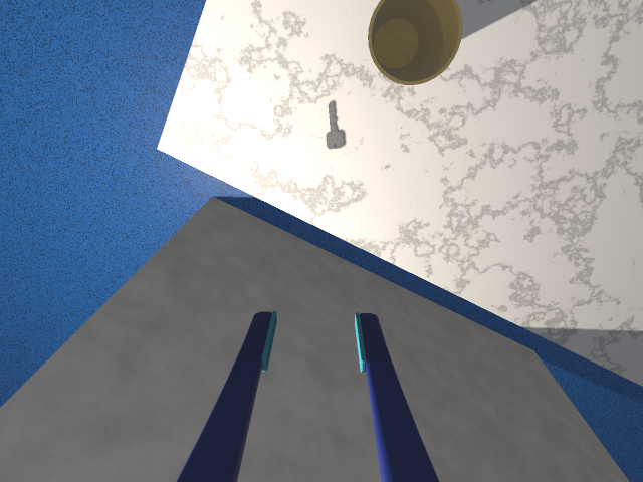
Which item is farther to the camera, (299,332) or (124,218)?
(124,218)

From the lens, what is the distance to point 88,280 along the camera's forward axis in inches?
49.15

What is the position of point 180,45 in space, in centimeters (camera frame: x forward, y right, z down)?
(96.2, -35.7, -49.5)

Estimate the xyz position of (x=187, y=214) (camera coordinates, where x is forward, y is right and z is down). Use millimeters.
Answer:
(1145, -404, -80)

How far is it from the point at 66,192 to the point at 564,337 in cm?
128.3

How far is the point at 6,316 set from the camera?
51.85 inches

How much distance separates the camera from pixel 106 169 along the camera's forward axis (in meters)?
1.096

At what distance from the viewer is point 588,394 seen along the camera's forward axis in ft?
4.524

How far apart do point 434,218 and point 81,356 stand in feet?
1.628

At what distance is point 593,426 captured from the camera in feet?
4.729

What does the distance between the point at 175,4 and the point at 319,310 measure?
819 mm

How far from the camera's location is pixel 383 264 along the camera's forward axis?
119.3cm

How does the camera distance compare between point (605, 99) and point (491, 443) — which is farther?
point (491, 443)

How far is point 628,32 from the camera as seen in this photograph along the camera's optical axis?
1.317 ft

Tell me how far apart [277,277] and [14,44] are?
904mm

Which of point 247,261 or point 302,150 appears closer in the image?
point 302,150

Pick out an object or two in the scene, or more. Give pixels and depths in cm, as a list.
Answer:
- key [334,134]: 44.9 cm
- cup [414,38]: 40.6 cm

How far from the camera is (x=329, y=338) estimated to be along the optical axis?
797mm
